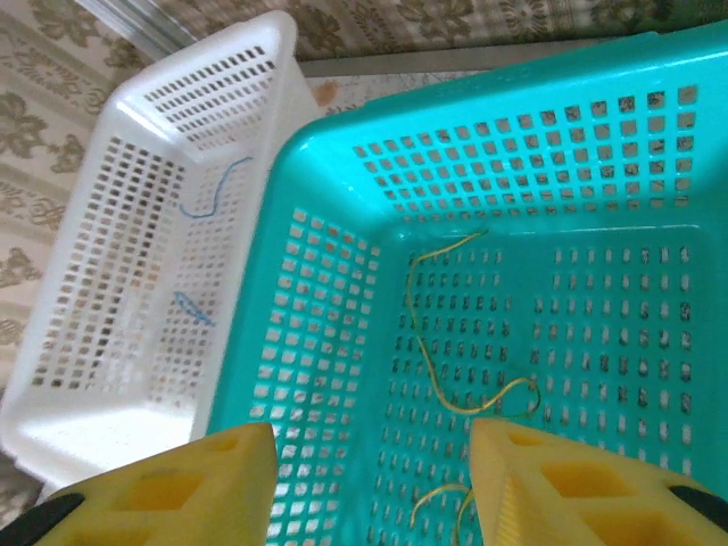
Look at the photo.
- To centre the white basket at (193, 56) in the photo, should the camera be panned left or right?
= left
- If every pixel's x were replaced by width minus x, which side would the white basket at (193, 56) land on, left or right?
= right
